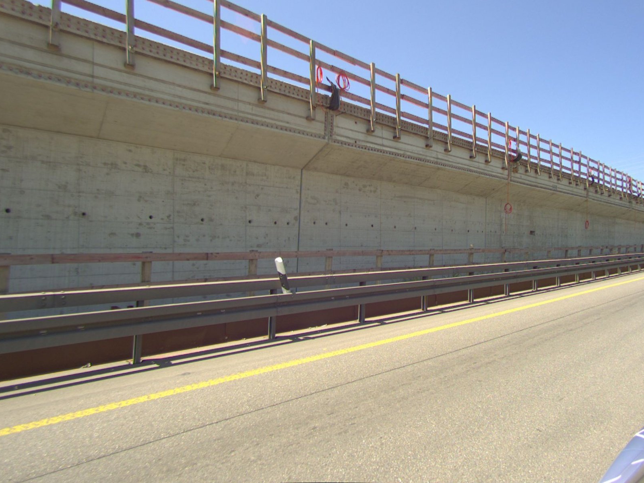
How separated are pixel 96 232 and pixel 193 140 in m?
2.63

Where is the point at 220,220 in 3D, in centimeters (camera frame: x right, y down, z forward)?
(-237, -47, 940)

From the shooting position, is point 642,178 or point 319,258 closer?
point 319,258

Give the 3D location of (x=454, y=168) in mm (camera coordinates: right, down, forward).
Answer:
(4604, -2450, 13789)

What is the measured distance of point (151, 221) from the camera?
27.4ft

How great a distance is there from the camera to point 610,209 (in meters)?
27.2

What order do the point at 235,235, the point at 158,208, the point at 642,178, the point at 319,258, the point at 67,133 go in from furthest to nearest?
the point at 642,178, the point at 319,258, the point at 235,235, the point at 158,208, the point at 67,133

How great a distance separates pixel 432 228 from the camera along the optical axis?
47.9 ft

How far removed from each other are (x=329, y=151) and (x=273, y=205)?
2.03 m

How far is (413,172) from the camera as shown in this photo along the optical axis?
1313 cm

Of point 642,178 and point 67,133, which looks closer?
point 67,133

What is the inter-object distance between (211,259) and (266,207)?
2.83 m

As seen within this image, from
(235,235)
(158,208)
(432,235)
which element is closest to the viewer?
(158,208)

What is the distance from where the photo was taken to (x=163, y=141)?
329 inches

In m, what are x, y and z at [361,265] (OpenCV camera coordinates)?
(1.23, 0.72, 12.29)

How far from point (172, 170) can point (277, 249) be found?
317 cm

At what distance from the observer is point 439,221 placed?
14.9 meters

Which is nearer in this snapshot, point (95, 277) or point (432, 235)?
point (95, 277)

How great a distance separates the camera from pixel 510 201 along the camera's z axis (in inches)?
731

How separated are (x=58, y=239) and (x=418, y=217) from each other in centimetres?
1065

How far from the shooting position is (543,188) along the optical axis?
61.4 ft

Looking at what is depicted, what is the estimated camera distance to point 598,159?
76.5ft

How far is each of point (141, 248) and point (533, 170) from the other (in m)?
16.6
